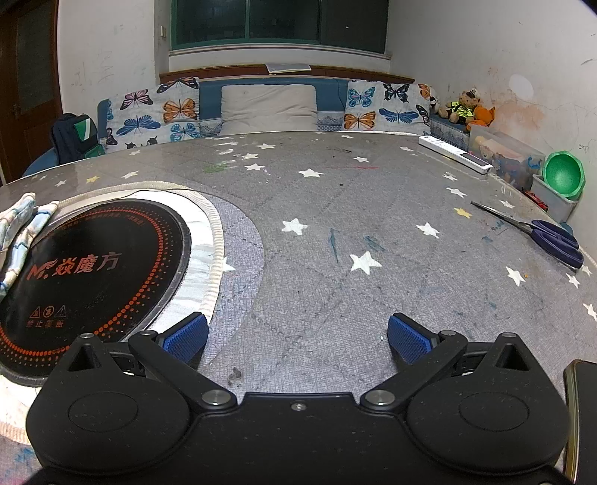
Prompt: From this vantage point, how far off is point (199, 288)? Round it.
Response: Point (199, 288) sits about 17 cm away.

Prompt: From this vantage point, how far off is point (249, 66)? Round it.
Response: Point (249, 66) sits about 167 cm away.

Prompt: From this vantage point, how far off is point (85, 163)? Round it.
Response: Point (85, 163) sits about 38 cm away.

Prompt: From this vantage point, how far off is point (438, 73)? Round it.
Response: Point (438, 73) sits about 169 cm away.

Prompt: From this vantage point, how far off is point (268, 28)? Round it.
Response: Point (268, 28) sits about 195 cm away.

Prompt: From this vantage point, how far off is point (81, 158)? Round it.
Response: Point (81, 158) sits about 101 cm away.

